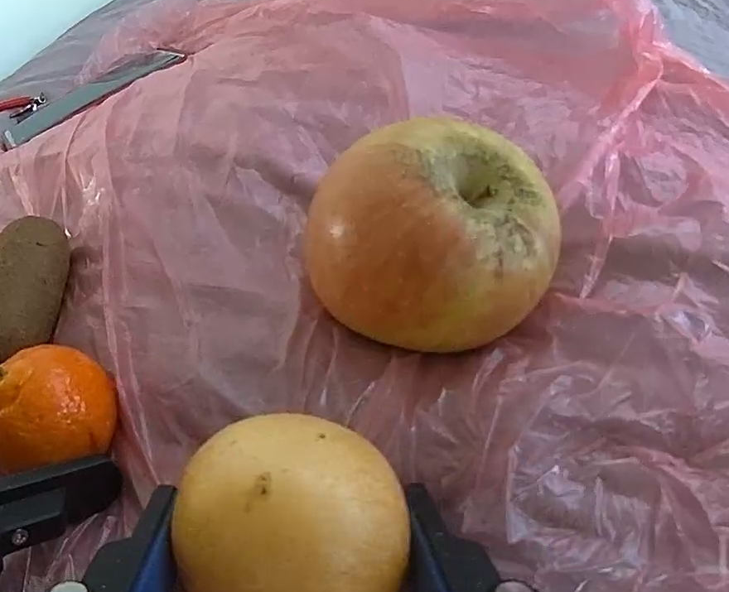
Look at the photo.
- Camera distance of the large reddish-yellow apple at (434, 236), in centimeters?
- 12.2 cm
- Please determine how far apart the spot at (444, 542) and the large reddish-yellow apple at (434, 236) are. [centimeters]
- 6.9 cm
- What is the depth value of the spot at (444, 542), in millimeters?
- 87 mm
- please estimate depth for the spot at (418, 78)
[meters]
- 0.212 m
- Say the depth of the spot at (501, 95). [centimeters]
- 21.2 cm
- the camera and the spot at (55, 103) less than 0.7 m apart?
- yes
